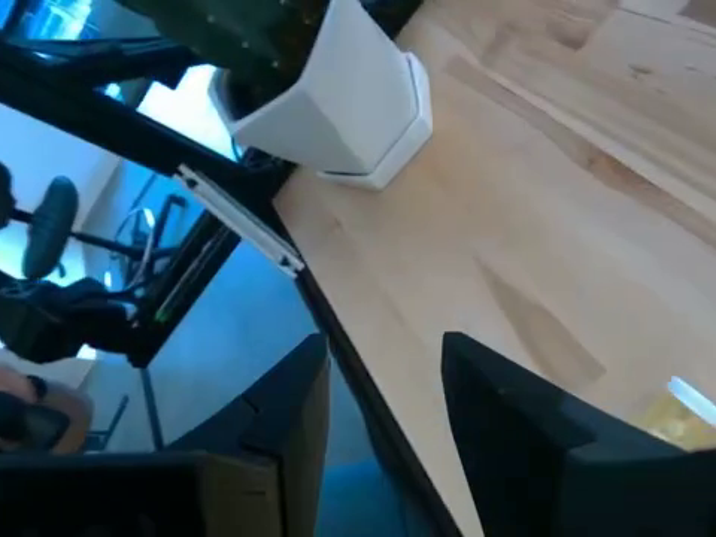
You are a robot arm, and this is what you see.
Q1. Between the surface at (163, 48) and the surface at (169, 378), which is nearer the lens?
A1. surface at (163, 48)

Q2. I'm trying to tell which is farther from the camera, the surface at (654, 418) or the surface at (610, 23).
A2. surface at (610, 23)

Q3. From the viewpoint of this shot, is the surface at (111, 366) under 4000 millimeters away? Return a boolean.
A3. True

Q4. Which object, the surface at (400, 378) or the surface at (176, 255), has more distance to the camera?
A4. surface at (176, 255)

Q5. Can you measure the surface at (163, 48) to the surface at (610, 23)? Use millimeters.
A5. 323

